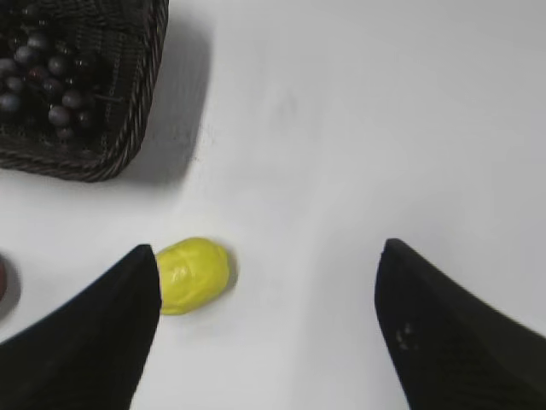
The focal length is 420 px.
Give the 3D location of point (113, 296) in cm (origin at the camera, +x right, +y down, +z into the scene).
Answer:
(-3.4, 2.3, 9.0)

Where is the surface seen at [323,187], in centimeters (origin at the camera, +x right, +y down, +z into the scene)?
(4.8, -0.2, 41.4)

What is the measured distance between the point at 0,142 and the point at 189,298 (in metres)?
0.22

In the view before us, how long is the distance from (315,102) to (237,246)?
16.2 centimetres

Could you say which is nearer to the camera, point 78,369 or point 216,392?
point 78,369

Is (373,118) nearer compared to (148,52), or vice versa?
(148,52)

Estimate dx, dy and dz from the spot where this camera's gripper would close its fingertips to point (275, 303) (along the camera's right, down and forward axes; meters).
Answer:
(0.001, 0.085, 0.285)

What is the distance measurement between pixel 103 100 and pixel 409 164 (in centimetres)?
30.2

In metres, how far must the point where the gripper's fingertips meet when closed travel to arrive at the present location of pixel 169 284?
0.25

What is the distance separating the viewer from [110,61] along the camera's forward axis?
0.41m

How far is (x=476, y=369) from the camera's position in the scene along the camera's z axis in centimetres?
6.9

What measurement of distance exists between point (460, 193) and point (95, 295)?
393 millimetres

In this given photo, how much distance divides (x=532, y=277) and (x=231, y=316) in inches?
11.63

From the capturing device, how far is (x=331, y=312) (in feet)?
1.33

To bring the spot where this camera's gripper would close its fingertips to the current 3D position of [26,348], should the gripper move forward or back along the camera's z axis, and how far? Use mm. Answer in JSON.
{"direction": "back", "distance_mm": 49}

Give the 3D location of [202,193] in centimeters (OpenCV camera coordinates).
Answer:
(-7.1, 0.4, 41.2)

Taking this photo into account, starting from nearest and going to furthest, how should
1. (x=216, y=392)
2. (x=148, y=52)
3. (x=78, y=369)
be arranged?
(x=78, y=369), (x=148, y=52), (x=216, y=392)

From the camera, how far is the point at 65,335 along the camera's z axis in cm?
7.6

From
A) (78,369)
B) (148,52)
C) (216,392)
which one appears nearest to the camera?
(78,369)

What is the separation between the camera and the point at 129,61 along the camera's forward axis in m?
0.41

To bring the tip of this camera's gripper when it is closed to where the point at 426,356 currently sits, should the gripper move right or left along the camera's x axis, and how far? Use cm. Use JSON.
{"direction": "right", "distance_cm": 3.3}

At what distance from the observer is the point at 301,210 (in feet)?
1.35

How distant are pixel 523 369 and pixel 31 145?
1.365ft

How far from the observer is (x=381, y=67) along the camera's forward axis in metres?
0.42

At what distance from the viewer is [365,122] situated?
418mm

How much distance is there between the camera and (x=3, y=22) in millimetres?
386
